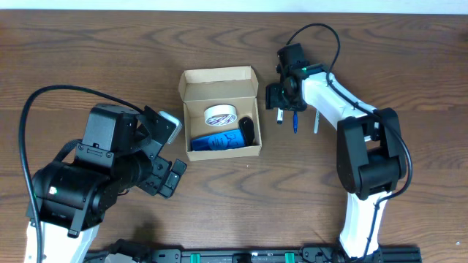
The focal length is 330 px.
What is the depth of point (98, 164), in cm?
42.6
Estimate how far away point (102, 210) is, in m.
0.40
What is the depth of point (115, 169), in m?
0.45
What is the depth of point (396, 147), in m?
0.53
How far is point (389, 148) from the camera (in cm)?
52.4
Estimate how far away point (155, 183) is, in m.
0.54
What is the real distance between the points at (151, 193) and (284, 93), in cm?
43.1
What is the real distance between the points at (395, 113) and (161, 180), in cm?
38.5
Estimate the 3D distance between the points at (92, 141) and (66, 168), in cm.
4.8
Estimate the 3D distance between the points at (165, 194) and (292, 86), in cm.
34.4
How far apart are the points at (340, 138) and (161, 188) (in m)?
0.30
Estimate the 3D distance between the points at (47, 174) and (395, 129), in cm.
49.0
